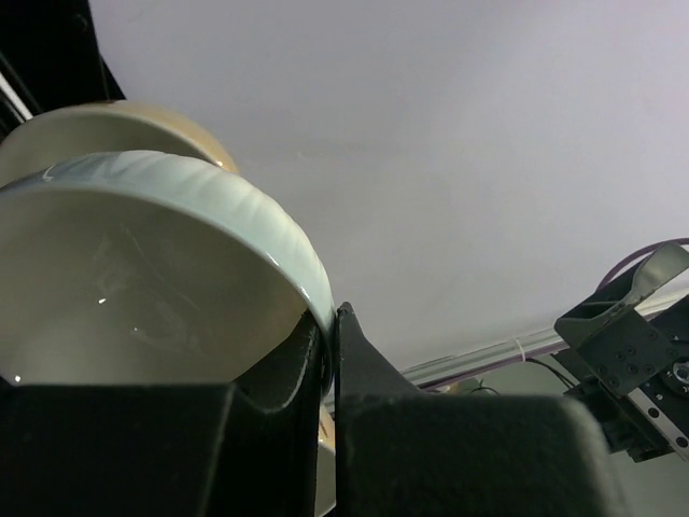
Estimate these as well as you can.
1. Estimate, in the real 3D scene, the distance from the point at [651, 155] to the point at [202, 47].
Estimated: 60 cm.
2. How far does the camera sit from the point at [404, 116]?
Close to 50 cm.
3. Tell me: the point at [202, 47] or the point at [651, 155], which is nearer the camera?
Closer: the point at [202, 47]
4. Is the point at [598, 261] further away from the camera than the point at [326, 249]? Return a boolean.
True
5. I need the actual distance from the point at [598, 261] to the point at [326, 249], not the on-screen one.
Roughly 46 cm.
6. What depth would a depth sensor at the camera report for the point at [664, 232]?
Roughly 68 cm.
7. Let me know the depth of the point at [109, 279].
I'd say 17 cm.
